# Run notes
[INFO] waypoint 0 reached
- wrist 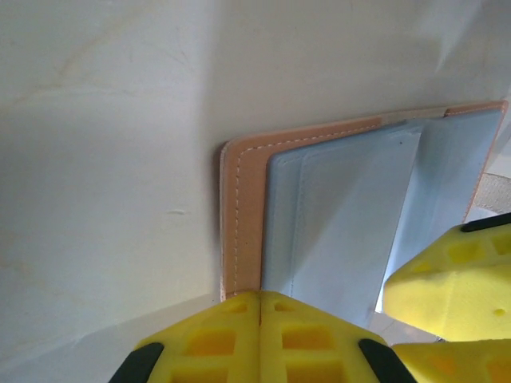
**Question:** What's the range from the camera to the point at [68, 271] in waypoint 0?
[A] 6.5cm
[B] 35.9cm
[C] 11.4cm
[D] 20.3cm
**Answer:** [A]

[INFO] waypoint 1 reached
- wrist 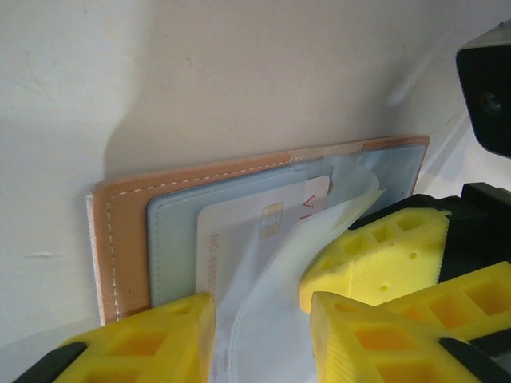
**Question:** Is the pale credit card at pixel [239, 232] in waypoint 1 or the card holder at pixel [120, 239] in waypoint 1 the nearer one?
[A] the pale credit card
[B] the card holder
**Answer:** [B]

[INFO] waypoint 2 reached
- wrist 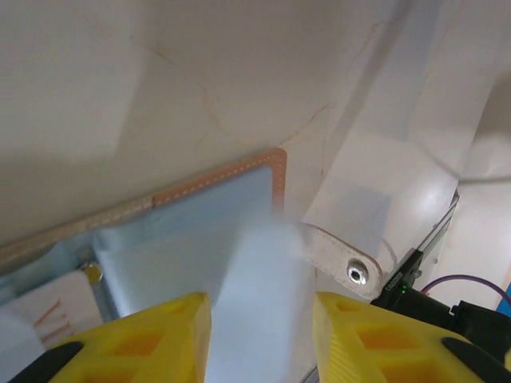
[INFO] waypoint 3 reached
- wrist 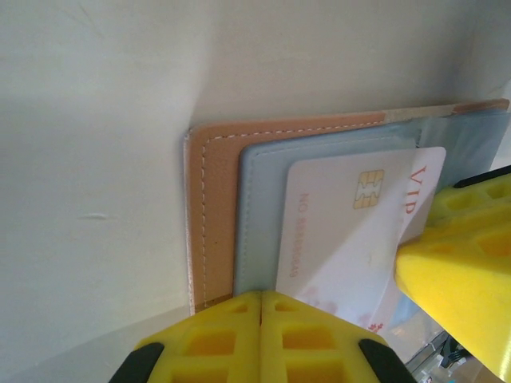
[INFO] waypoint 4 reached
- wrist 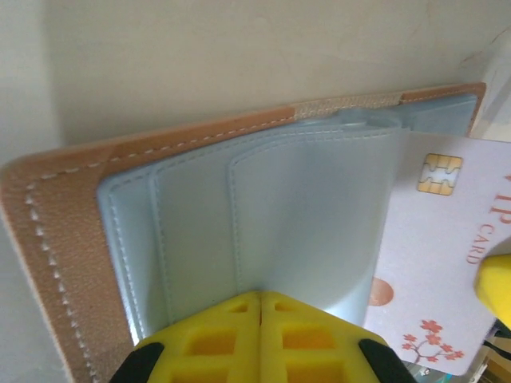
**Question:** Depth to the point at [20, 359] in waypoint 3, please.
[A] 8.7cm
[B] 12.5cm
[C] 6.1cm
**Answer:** [C]

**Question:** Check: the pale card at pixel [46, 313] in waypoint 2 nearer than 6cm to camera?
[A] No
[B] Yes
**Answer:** [A]

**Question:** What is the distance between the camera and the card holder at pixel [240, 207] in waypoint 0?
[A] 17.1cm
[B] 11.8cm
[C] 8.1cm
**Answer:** [C]

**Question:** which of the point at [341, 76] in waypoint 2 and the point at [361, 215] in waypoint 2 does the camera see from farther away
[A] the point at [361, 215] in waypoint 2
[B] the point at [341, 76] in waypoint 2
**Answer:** [A]

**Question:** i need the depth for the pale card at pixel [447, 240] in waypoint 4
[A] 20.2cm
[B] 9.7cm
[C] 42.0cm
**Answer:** [B]

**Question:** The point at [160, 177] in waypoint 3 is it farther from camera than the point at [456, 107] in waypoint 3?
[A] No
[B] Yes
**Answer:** [A]

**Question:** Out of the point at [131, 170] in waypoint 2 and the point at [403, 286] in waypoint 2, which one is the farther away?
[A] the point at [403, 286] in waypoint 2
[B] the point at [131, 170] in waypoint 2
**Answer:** [A]

